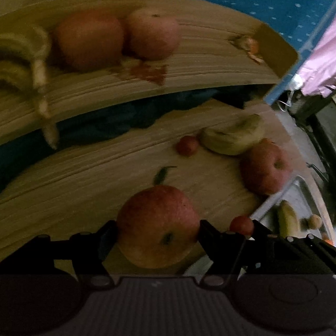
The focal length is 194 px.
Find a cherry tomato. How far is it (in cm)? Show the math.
Pixel: (187, 146)
Endpoints: (177, 152), (198, 140)
Apparent size = sqrt((198 - 177)^2 + (152 - 140)^2) = 24 px
Physical size ≈ 3.0 cm
Distance = focal length * physical size / apparent size = 194 * 3.0 / 24 = 24.2 cm
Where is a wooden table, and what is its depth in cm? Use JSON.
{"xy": [77, 195], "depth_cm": 18.8}
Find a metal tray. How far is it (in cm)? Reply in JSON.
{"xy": [297, 191], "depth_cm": 27.2}
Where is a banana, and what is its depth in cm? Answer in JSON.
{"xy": [233, 139], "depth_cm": 23.2}
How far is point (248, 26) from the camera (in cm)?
24.8
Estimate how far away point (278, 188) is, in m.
0.216
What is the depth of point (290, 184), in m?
0.264
